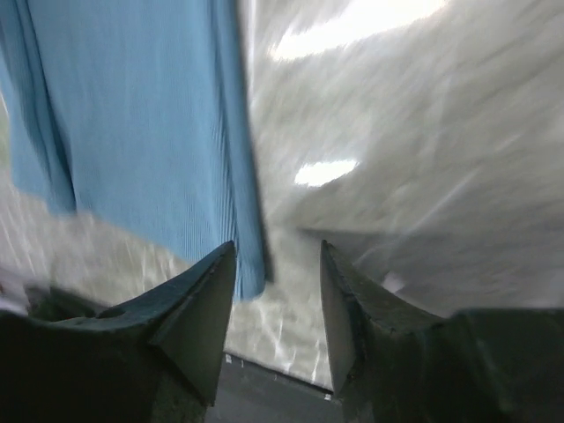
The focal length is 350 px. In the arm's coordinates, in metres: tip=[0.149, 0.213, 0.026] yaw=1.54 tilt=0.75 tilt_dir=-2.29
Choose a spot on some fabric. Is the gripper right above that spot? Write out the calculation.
Fabric: pixel (124, 90)
Spot straight below the gripper: (298, 237)
Gap right in the image ≈ -0.121 m
Gap up in the image ≈ 0.059 m
Image right, in the arm's axes = (cos(yaw), sin(yaw)) = (cos(1.54), sin(1.54)) = (0.031, 1.000)
Image up, in the arm's axes = (-sin(yaw), cos(yaw)) = (-1.000, 0.031)
Move = gap right · image right + gap up · image up = -0.121 · (0.031, 1.000) + 0.059 · (-1.000, 0.031) = (-0.063, -0.119) m
Goal = tip + move = (0.149, 0.213) + (-0.063, -0.119) = (0.086, 0.094) m
Distance to move = √((-0.063)² + (-0.119)²) = 0.135 m
Lined up (within 0.02 m)? 0.135 ≥ 0.02, so no
